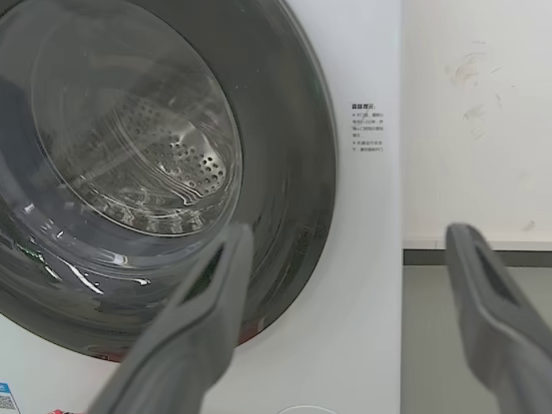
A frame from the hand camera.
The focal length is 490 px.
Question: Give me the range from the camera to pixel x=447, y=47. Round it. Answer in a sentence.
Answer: Pixel x=447, y=47 is at a depth of 0.95 m.

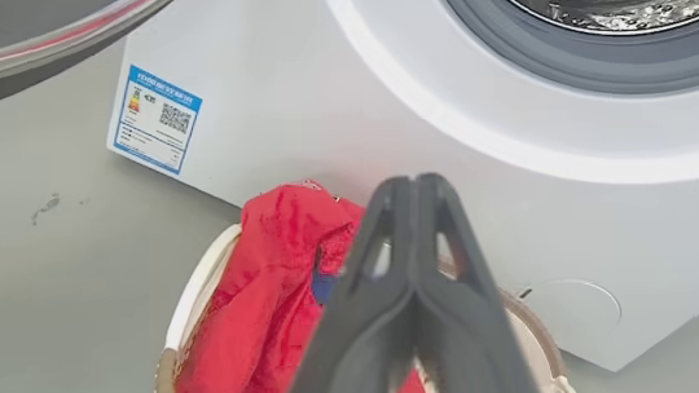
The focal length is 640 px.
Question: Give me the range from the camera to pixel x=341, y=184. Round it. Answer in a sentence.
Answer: Pixel x=341, y=184 is at a depth of 0.61 m.

